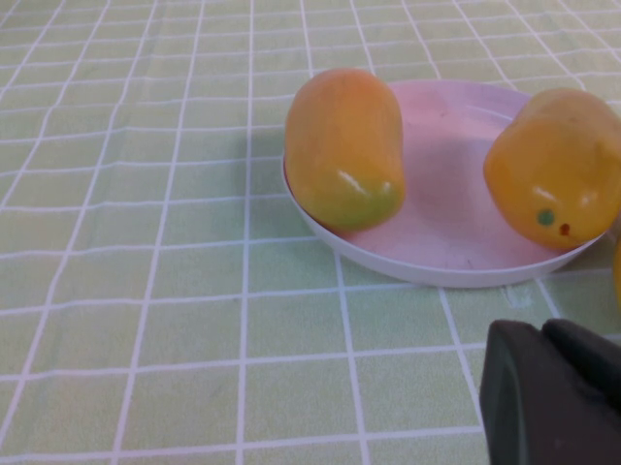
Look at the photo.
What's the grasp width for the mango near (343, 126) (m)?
Approximately 0.062 metres
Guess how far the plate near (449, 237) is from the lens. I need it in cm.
Approximately 31.5 centimetres
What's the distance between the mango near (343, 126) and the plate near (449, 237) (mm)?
Approximately 83 millimetres
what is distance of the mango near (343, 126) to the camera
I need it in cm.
Approximately 29.3 centimetres
